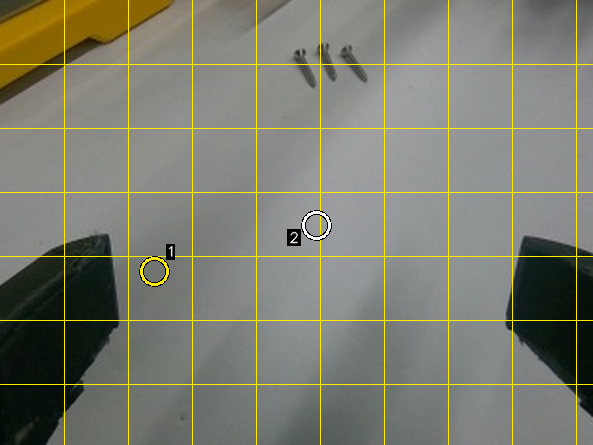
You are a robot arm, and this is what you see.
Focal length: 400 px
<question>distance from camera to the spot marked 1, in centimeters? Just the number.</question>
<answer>14.6</answer>
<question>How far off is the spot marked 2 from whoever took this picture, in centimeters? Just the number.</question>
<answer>16.4</answer>
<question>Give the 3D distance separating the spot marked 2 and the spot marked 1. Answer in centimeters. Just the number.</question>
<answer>6.5</answer>
